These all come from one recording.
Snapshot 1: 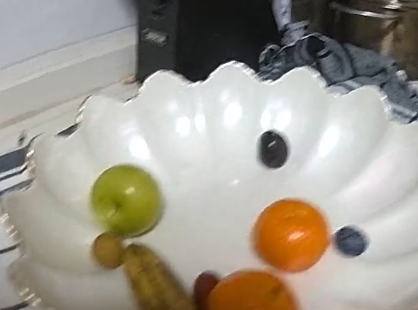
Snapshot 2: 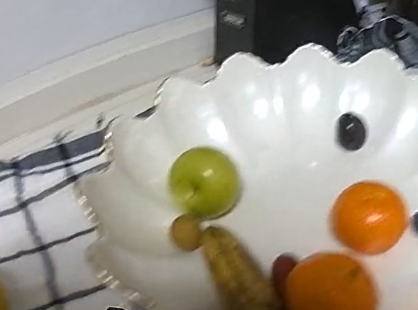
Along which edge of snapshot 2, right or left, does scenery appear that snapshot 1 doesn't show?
left
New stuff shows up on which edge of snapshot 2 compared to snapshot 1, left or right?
left
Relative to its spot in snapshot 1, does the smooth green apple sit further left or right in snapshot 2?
right
